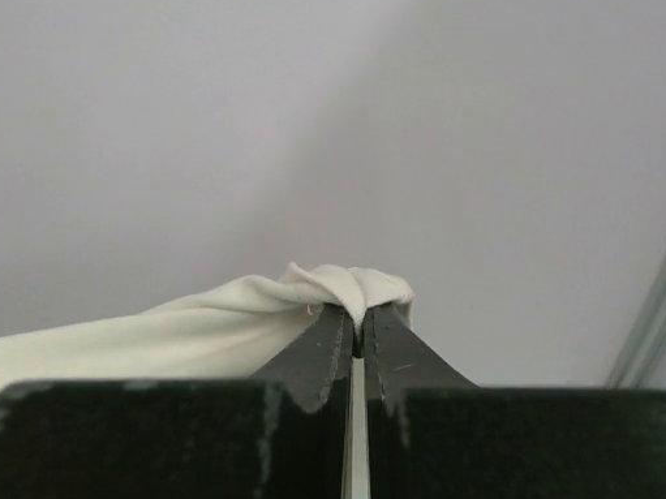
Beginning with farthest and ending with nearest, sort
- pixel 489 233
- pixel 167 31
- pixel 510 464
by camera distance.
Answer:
pixel 489 233 > pixel 167 31 > pixel 510 464

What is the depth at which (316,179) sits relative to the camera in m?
0.405

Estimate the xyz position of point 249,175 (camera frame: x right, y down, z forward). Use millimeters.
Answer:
(-63, -57, 393)

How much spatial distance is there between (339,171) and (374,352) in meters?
0.322

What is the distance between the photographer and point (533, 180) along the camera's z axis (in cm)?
43.8

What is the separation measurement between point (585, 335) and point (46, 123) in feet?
1.953

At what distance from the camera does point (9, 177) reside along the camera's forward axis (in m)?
0.365

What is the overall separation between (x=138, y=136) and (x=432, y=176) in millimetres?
227

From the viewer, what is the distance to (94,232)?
15.83 inches

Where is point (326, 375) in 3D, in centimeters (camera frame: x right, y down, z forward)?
(-0.1, 2.0, 8.1)

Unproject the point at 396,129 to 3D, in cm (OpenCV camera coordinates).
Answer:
(4.9, -9.3, 38.9)

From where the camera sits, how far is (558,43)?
36.4 centimetres

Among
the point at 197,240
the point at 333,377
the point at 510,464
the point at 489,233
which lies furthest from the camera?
the point at 489,233

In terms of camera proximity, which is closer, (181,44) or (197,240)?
(181,44)

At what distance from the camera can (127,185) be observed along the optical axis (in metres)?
0.383

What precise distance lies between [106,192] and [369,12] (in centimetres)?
22.9

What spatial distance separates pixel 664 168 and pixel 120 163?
1.536ft

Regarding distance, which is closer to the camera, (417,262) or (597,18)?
(597,18)

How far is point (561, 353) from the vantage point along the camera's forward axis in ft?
2.046

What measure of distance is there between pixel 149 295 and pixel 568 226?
1.289 feet

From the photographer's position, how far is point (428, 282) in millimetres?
497

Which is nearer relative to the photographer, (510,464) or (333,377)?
(510,464)

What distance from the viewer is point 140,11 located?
31.3cm
